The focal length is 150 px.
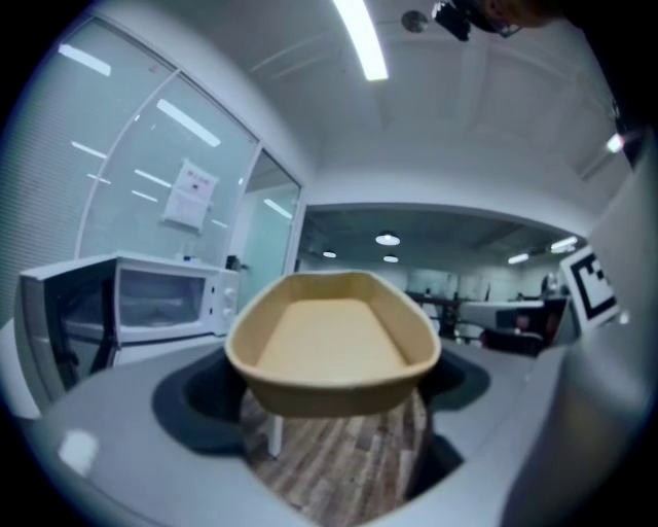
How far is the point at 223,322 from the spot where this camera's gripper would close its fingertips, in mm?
578

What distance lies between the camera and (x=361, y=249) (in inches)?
232.95

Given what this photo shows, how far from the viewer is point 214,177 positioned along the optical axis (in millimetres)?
1009

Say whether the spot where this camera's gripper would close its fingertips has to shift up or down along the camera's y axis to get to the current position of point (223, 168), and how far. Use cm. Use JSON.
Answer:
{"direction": "up", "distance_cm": 87.7}

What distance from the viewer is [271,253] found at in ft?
6.896

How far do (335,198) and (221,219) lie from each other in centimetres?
149.3

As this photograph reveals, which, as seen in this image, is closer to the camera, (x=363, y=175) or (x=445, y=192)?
(x=445, y=192)

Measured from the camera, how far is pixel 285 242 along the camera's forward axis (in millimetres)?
2070

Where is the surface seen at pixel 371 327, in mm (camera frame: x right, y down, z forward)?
(35, 54, 123)

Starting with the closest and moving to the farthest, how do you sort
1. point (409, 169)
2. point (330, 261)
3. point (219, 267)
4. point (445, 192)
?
1. point (219, 267)
2. point (445, 192)
3. point (409, 169)
4. point (330, 261)

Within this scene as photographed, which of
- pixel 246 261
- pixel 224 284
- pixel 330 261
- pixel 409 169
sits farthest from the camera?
pixel 330 261

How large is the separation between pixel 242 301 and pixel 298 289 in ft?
8.128

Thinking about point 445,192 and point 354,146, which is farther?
point 354,146

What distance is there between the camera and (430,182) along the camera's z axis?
63.64 inches

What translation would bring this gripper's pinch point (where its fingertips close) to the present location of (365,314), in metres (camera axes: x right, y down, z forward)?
(0.024, -0.006, 0.027)

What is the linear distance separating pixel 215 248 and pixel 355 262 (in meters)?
5.171

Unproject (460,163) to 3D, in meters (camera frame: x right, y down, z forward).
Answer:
(1.719, -1.326, 1.481)

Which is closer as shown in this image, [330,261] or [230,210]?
[230,210]

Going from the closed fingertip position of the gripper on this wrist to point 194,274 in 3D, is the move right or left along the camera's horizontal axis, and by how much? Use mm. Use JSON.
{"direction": "left", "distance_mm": 446}

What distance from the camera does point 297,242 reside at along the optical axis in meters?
2.217

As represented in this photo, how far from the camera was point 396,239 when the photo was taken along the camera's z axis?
10.687ft

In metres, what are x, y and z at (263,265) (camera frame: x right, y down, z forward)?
(-0.952, 0.027, 2.123)

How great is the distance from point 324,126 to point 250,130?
160.5cm

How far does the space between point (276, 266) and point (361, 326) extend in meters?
2.078

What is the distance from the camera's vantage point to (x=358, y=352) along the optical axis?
4.13 inches

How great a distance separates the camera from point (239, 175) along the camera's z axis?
48.13 inches

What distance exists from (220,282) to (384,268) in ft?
18.401
